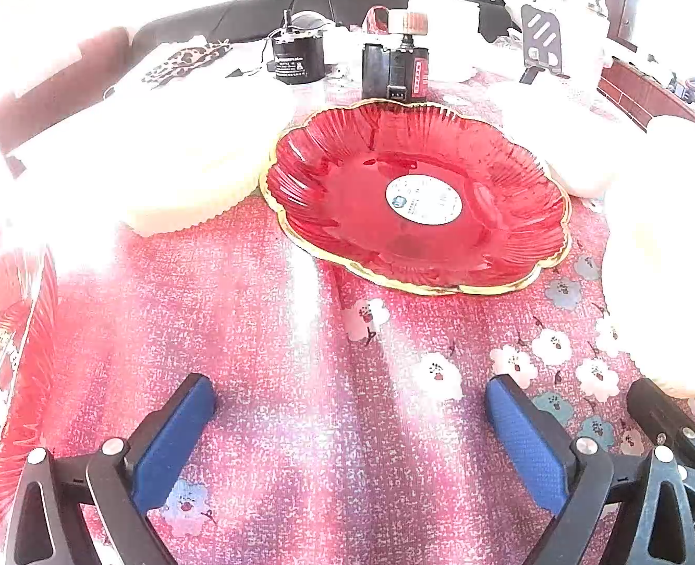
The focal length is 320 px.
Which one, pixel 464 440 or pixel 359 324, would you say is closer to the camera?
pixel 464 440

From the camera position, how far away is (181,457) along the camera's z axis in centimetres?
7.7

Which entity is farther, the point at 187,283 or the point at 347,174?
the point at 347,174

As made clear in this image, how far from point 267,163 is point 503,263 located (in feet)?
0.397

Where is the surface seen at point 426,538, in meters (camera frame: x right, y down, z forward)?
(0.025, 0.083, 0.077)

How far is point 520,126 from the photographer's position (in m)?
0.159

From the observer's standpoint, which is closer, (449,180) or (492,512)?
(492,512)

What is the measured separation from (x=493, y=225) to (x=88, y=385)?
0.219 metres

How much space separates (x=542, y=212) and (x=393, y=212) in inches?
3.22

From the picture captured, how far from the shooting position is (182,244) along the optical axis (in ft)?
0.505

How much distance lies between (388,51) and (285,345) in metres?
0.224

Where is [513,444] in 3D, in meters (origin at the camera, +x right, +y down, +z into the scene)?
(0.052, 0.050, 0.081)

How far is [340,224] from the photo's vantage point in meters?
0.158

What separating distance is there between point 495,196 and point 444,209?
36 millimetres

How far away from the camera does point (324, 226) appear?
149 mm

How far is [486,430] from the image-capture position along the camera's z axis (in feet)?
0.326

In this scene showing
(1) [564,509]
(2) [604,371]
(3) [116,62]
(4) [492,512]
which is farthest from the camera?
(3) [116,62]

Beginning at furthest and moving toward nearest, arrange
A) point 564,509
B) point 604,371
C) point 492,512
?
point 604,371, point 492,512, point 564,509

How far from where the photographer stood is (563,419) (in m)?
0.099

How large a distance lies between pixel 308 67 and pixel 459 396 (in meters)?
0.337

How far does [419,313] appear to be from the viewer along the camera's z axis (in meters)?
0.128

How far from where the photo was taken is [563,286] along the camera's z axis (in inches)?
5.38

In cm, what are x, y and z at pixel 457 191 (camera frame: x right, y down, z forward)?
(6.5, -5.4, 17.8)
